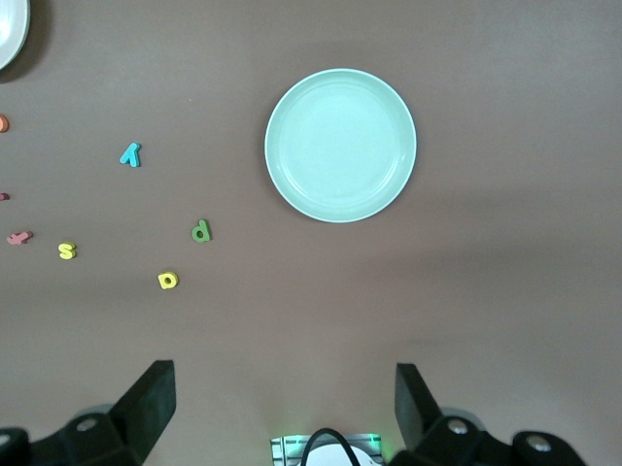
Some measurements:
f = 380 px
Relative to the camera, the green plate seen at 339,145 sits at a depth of 0.513 meters.
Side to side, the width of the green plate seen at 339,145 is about 0.200 meters.
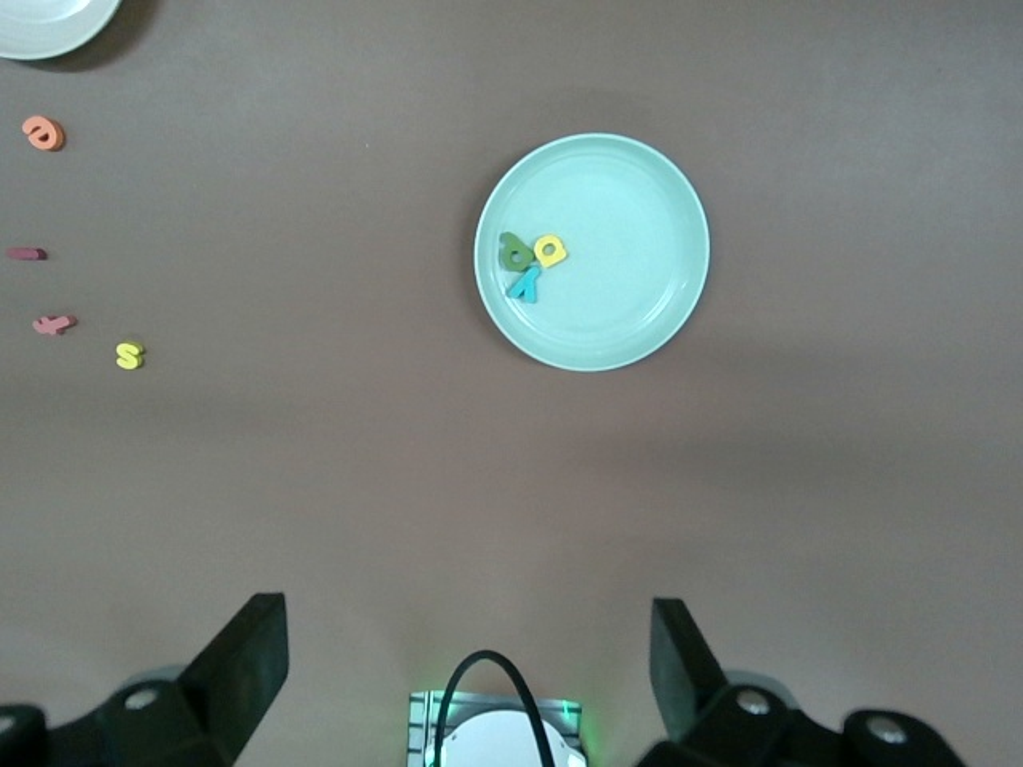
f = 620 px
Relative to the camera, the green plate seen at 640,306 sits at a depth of 0.556 meters.
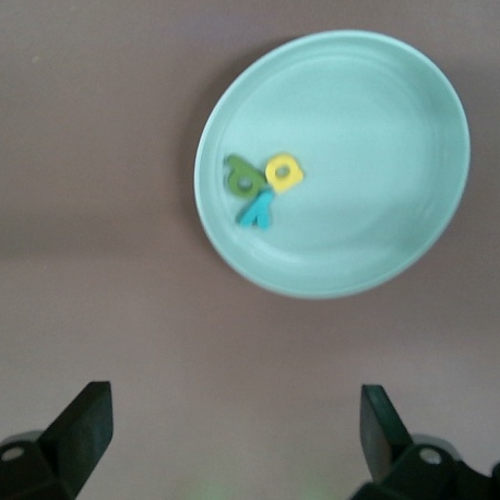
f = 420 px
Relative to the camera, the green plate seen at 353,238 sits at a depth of 0.353 meters.
